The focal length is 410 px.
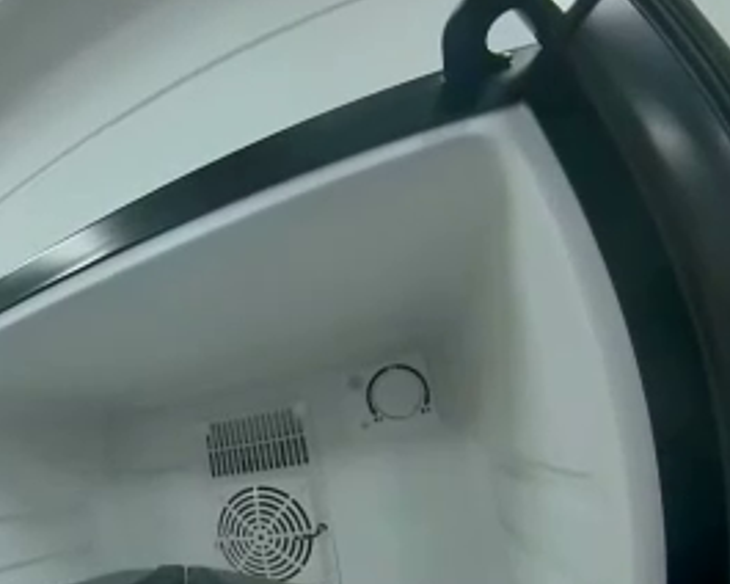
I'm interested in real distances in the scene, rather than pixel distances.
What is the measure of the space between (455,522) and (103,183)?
1180 millimetres

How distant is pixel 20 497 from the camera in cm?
22.1

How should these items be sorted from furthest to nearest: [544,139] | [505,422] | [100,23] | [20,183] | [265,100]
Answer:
[100,23]
[20,183]
[265,100]
[505,422]
[544,139]

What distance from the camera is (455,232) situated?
0.173 meters

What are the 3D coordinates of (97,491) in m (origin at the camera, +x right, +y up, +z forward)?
(-0.242, -0.190, 0.305)

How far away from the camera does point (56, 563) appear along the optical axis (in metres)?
0.231

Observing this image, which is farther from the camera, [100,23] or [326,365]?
[100,23]

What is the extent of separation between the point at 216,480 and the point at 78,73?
159.3cm

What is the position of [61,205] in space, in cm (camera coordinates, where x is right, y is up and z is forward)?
(-87.1, 30.3, 102.4)

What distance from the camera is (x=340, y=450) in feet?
1.013

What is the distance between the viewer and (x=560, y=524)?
15.1 centimetres

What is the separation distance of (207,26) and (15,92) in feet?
3.130

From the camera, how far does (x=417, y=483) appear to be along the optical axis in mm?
296

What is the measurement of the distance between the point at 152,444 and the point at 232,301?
22.9 cm

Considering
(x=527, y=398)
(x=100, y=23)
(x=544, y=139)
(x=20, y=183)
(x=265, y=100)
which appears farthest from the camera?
(x=100, y=23)

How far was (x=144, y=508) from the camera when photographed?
1.006ft

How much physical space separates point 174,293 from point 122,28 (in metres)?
1.619

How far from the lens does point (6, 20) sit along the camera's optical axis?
1397 millimetres

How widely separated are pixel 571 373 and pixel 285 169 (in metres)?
0.110

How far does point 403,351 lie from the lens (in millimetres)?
322

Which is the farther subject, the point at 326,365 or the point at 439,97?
the point at 326,365

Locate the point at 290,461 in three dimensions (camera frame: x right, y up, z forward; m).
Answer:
(-0.053, -0.133, 0.310)
